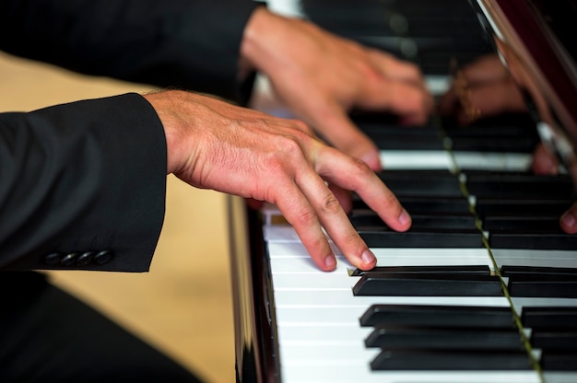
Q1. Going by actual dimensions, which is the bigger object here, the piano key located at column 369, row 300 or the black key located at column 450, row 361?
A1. The piano key

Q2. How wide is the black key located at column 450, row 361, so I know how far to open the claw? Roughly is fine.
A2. About 10 mm

